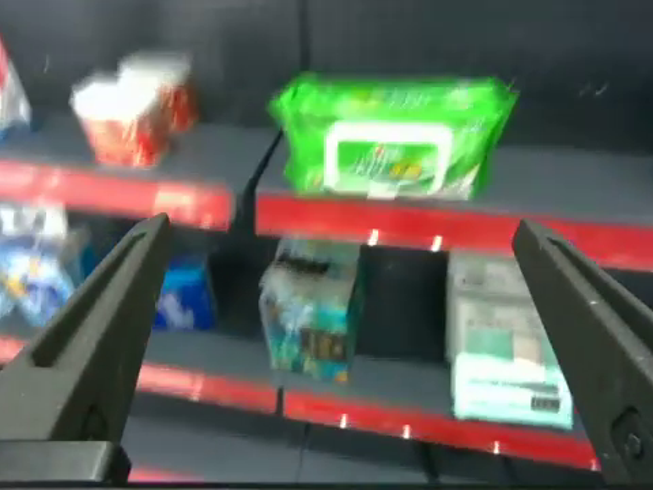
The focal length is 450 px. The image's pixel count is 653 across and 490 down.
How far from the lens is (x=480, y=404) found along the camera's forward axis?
2.238ft

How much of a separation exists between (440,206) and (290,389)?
0.418 meters

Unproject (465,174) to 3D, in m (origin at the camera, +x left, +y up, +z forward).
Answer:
(-0.137, 0.068, 0.445)

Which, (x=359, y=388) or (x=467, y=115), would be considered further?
(x=359, y=388)

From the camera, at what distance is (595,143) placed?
56.4 cm

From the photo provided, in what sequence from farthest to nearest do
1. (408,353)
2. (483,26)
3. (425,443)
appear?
(425,443) → (408,353) → (483,26)

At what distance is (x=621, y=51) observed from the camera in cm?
60.3

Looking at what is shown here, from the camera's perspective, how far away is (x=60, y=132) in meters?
0.572

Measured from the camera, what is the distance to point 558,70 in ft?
2.054

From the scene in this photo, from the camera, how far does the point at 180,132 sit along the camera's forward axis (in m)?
0.577

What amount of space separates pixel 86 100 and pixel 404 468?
36.22 inches

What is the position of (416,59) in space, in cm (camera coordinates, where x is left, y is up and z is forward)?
(-12.9, 26.5, 64.7)

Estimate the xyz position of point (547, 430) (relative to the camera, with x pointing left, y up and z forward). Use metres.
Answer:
(-0.333, -0.280, 0.679)

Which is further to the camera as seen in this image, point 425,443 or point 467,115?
point 425,443

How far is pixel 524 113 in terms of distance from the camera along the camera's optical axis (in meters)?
0.623

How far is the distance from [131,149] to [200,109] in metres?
0.169

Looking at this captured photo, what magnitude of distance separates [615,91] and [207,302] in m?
0.693

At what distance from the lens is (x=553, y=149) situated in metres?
0.556

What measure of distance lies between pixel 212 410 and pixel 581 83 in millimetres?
961

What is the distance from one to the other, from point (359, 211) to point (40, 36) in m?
0.630

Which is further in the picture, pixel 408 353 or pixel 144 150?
pixel 408 353

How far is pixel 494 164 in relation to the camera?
1.725 ft

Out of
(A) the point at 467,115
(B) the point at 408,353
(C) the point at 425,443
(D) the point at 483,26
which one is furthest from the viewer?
(C) the point at 425,443
